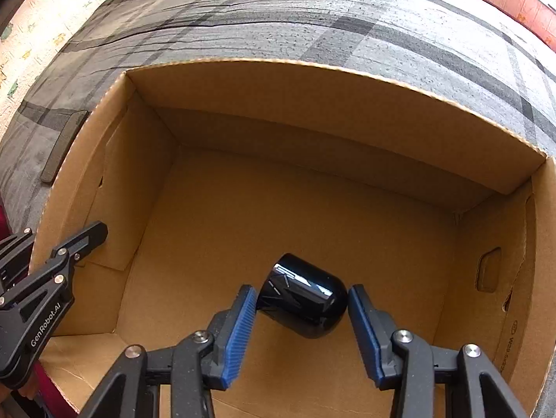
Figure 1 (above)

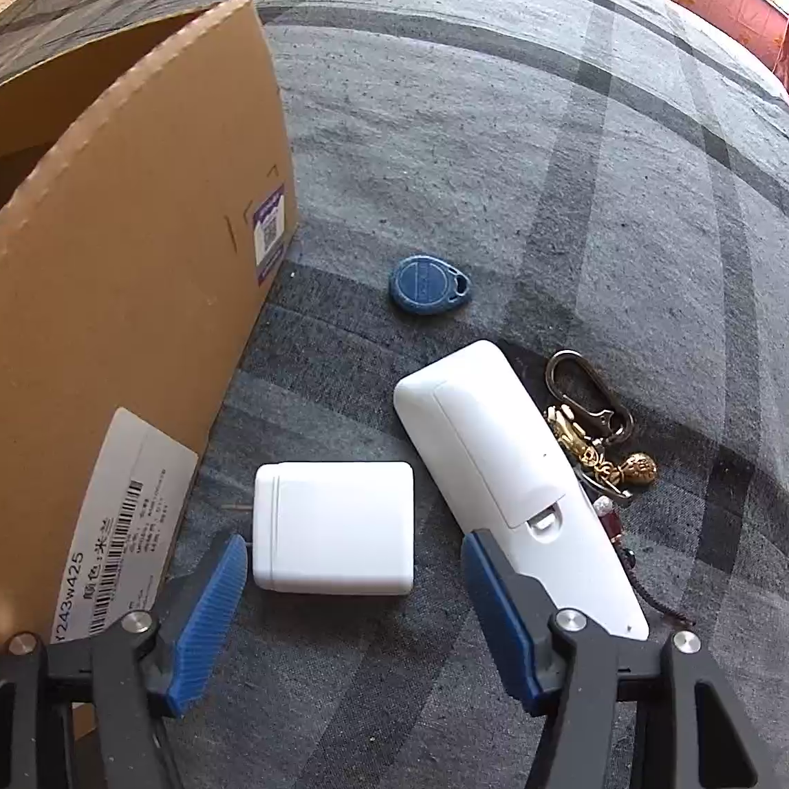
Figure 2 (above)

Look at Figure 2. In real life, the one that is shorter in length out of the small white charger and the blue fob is the blue fob.
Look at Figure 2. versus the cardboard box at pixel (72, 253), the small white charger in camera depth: farther
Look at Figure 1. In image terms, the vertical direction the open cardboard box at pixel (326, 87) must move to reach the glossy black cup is down.
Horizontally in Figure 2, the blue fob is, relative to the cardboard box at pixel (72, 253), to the right.
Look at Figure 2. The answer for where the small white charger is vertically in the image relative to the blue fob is down.
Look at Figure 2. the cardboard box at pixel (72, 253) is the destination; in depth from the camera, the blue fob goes closer
